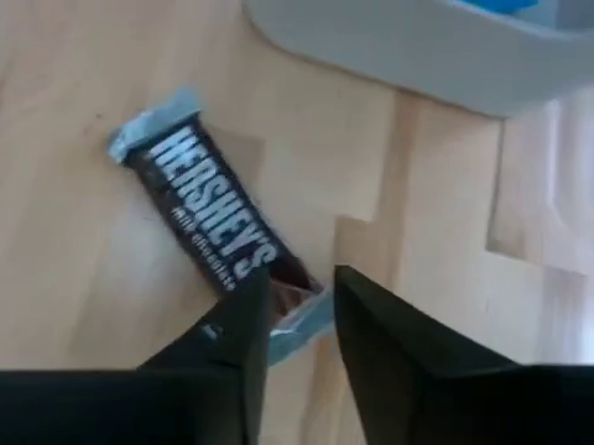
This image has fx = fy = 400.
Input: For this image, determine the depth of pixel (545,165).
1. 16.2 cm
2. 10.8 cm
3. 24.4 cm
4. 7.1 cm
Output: 1.
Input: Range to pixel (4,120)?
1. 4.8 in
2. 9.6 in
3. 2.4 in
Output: 1.
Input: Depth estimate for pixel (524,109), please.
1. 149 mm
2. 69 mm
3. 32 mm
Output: 1.
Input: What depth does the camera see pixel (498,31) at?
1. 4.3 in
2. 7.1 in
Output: 1.
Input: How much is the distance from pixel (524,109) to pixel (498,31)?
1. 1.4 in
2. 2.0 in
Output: 2.
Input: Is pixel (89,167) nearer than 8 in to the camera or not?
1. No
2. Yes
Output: 2.
